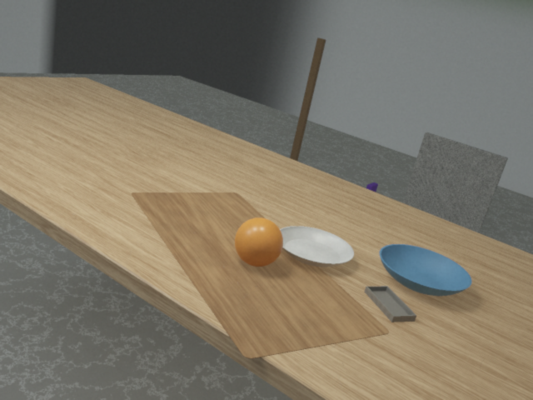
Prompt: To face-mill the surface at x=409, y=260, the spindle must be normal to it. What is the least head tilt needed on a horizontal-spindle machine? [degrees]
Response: around 53°

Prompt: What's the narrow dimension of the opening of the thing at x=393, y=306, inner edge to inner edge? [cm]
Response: around 3.5 centimeters

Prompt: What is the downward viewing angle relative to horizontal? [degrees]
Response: around 20°

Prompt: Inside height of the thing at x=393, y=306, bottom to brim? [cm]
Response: around 0.8 centimeters

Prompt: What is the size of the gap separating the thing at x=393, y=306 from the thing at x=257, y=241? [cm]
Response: around 13.6 centimeters

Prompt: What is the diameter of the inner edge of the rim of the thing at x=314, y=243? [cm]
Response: around 12.8 centimeters

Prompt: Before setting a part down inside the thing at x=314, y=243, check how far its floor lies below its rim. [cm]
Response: around 1.6 centimeters

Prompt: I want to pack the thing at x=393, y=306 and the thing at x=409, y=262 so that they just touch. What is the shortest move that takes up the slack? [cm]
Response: around 2.0 centimeters

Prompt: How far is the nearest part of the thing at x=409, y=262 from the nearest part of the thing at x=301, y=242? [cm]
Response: around 4.0 centimeters

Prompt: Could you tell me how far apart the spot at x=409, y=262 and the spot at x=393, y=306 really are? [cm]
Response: around 15.7 centimeters

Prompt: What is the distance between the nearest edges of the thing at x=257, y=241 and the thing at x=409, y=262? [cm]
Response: around 16.4 centimeters

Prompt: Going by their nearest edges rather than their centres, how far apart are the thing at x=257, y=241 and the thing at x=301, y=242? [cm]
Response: around 1.8 centimeters

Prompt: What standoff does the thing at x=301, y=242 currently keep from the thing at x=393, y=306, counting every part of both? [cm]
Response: around 5.4 centimeters

